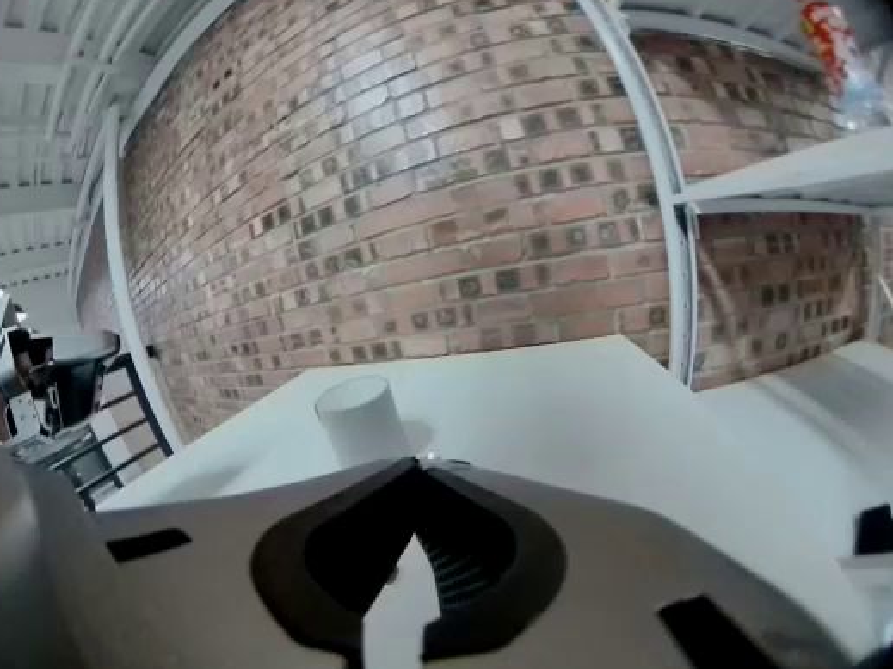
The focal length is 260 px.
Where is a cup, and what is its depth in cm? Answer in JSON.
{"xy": [358, 418], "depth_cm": 24.1}
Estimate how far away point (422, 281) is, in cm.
57.3
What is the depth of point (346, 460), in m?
0.259
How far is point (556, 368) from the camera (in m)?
0.406
